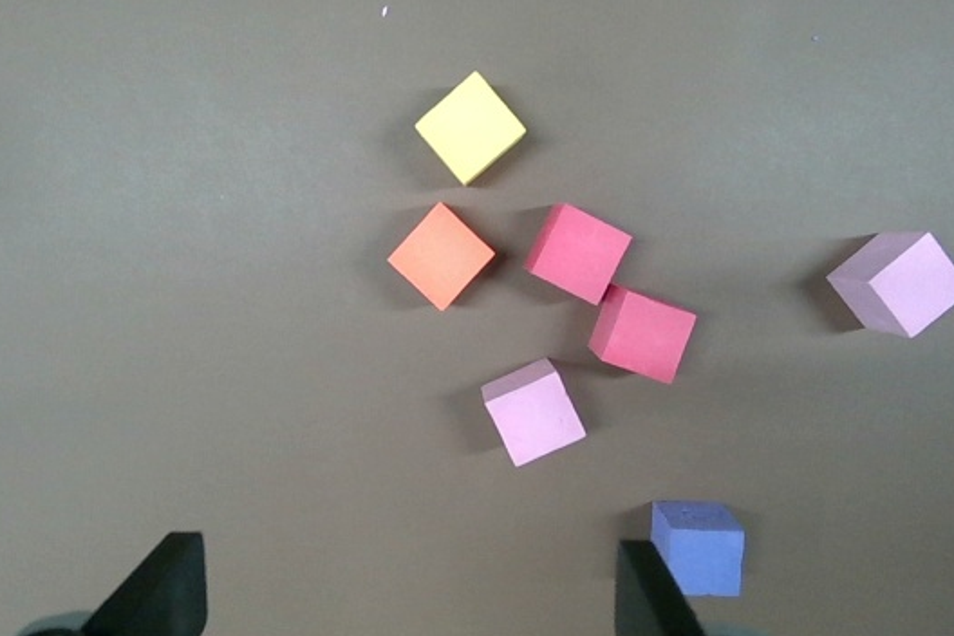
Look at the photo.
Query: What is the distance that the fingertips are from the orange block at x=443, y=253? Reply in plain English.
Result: I'd put it at 399 millimeters.
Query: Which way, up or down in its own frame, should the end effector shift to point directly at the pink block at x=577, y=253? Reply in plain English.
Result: To aim directly at the pink block at x=577, y=253, the end effector must shift, in its own frame, up.
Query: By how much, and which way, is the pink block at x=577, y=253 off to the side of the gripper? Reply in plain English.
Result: That's 105 millimeters to the right.
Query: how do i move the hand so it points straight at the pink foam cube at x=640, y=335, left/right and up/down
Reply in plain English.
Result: 156 millimeters to the right and 9 millimeters up, roughly.
